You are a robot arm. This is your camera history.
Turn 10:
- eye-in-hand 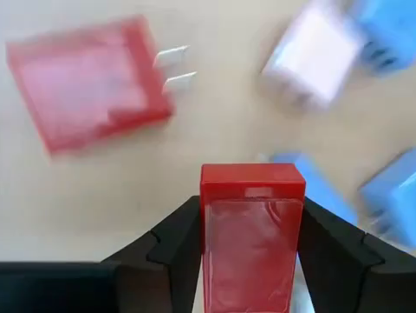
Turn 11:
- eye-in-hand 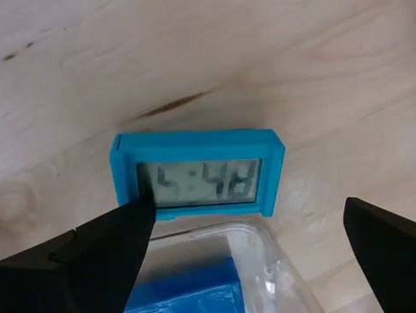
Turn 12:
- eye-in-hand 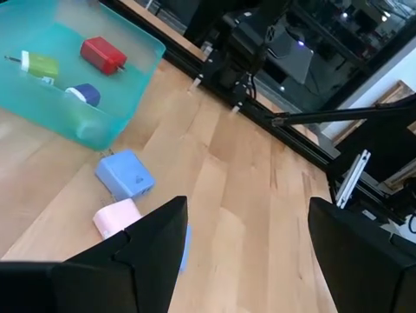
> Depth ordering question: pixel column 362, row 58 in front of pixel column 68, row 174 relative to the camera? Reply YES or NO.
NO
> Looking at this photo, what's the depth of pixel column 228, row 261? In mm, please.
363 mm
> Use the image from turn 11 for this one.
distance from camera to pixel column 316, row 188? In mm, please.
140 mm
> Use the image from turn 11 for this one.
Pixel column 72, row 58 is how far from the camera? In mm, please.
95 mm
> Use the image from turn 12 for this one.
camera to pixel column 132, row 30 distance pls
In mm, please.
497 mm
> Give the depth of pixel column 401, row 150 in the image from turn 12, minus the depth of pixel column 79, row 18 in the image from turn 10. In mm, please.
3134 mm
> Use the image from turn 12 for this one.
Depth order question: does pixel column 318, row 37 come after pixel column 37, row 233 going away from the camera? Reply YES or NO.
YES
